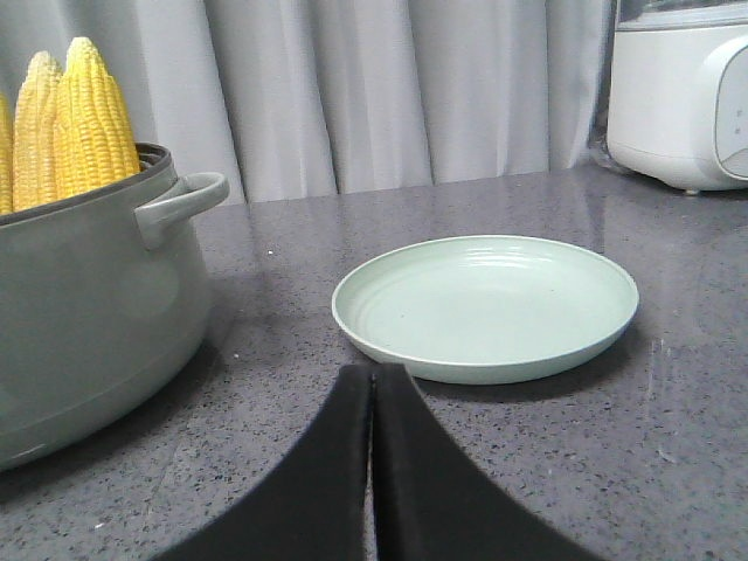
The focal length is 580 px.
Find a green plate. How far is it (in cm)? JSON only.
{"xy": [485, 306], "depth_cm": 41.5}
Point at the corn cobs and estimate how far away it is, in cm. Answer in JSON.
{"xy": [88, 117], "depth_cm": 37.5}
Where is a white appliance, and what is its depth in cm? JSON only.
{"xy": [684, 95], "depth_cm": 56.6}
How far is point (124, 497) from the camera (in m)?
0.286
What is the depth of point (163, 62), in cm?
71.2
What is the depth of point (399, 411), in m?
0.095
